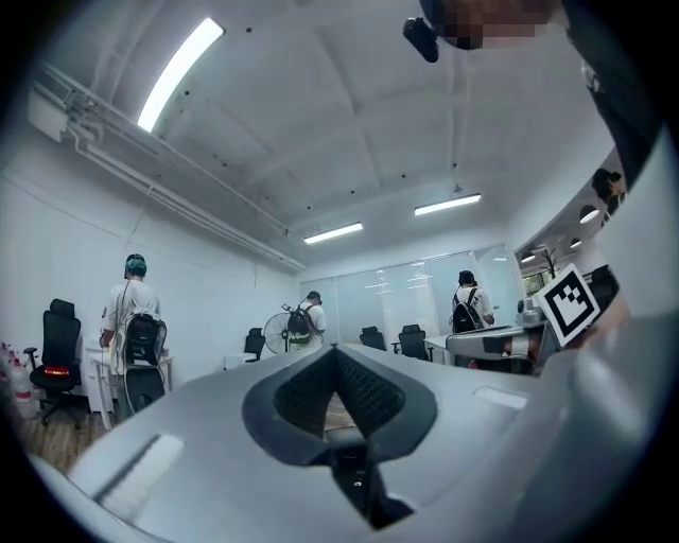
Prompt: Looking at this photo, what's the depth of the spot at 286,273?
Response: approximately 4.59 metres

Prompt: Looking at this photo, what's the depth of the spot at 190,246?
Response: approximately 2.19 metres

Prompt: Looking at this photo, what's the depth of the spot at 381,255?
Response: approximately 4.00 metres

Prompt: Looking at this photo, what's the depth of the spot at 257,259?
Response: approximately 3.64 metres

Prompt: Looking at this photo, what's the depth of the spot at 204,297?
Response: approximately 2.30 metres

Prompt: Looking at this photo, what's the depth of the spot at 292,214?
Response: approximately 3.88 metres

